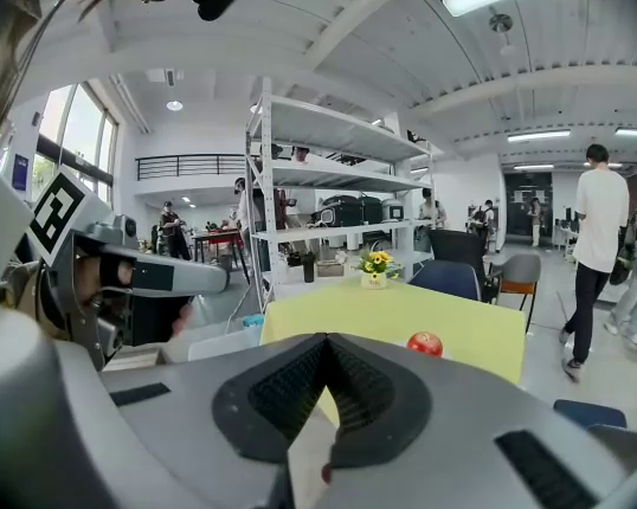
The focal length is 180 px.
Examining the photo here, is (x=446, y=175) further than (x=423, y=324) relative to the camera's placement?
Yes

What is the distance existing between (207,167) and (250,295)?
5815 mm

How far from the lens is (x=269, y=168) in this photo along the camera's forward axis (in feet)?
2.999

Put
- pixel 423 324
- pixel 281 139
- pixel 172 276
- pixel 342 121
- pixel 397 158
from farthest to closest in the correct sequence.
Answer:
pixel 397 158 > pixel 281 139 > pixel 342 121 > pixel 423 324 > pixel 172 276

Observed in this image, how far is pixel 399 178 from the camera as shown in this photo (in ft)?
4.941

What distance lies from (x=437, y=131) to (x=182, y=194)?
8160mm

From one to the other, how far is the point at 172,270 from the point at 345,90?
2576 millimetres

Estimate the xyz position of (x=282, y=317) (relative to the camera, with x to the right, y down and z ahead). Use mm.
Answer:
(-140, 245, 667)

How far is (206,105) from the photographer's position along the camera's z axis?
15.036ft

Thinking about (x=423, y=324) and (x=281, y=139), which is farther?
(x=281, y=139)

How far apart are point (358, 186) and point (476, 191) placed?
4.659 metres

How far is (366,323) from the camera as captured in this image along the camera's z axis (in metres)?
0.569

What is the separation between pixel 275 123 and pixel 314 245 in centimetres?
149.5

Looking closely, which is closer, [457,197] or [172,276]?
[172,276]

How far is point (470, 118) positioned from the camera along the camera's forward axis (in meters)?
2.154

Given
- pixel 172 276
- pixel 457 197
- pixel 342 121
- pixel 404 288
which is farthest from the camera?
pixel 457 197

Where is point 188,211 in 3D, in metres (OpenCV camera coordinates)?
(-5.518, -1.782, 6.558)

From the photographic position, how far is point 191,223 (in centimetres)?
669.5

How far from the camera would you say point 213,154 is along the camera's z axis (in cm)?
535.3

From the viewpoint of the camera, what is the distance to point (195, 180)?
543.4 cm

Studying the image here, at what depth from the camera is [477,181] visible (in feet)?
12.405

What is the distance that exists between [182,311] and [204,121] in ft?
25.423

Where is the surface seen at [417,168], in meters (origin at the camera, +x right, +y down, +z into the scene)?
(3.192, -2.770, 4.954)
